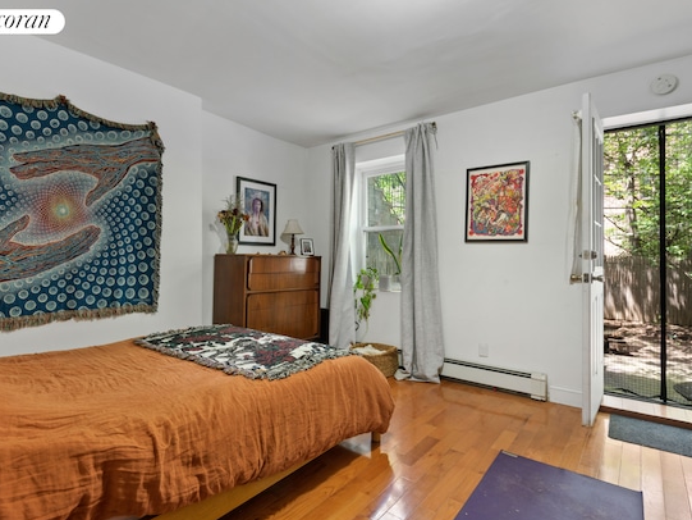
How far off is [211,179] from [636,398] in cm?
411

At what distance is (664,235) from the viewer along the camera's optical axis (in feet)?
9.88

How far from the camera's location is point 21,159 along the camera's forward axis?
2260 mm

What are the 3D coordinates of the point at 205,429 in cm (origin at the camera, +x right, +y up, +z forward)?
(-52, -63, 138)

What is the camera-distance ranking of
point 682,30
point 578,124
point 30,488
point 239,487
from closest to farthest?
point 30,488 < point 239,487 < point 682,30 < point 578,124

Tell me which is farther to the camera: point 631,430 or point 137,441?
point 631,430

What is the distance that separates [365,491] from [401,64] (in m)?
2.66

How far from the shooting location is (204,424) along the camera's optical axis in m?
1.38

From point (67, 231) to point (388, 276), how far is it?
2854 millimetres

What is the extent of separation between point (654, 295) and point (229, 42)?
12.1 ft

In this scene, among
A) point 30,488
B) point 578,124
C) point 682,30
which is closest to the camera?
point 30,488

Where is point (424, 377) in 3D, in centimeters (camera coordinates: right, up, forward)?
(71, -107, 347)

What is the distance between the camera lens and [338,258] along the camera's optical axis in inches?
162

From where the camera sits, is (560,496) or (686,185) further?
(686,185)

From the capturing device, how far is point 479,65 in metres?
2.70

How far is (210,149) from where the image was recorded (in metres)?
3.62

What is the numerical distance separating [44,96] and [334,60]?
1.93 meters

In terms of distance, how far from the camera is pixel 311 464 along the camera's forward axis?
2.01 meters

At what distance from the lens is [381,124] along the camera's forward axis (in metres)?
3.90

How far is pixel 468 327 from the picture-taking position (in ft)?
11.3

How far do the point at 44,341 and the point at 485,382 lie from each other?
11.0 ft

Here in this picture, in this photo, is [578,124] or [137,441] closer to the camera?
[137,441]

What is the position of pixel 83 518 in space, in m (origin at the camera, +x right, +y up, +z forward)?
(-0.78, -0.77, 1.10)
